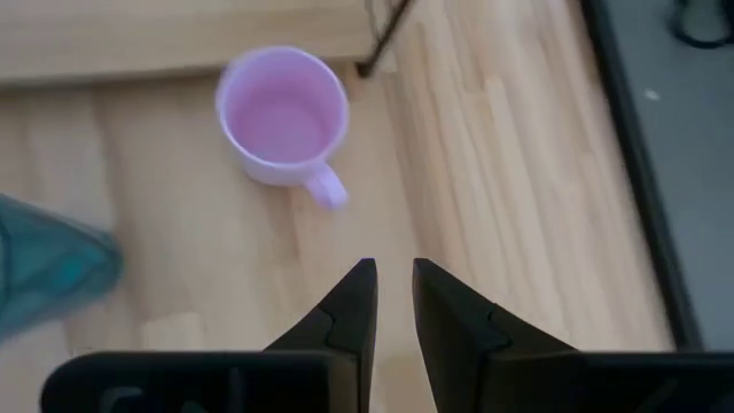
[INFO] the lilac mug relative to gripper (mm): left: 80; up: 35; forward: 228
